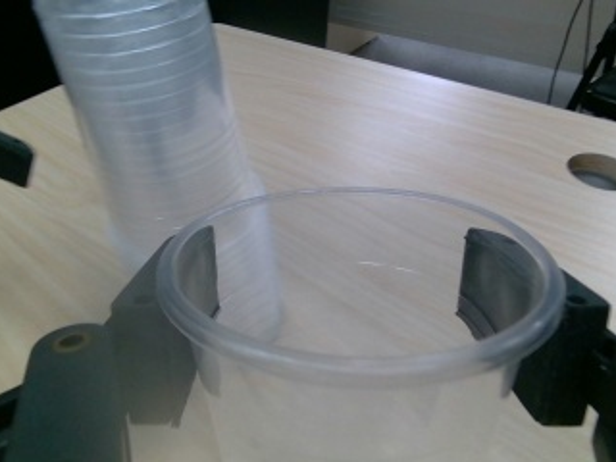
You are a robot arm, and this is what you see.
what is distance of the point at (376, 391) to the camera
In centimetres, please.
Approx. 6.1 centimetres.

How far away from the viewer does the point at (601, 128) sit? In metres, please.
Approx. 0.371 metres.

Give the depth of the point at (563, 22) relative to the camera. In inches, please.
Approx. 49.5 inches.

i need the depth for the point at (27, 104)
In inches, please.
Approx. 18.4 inches.

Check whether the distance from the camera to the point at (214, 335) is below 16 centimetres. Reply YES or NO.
YES.

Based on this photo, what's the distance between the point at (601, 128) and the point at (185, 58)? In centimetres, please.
Approx. 38.5 centimetres.

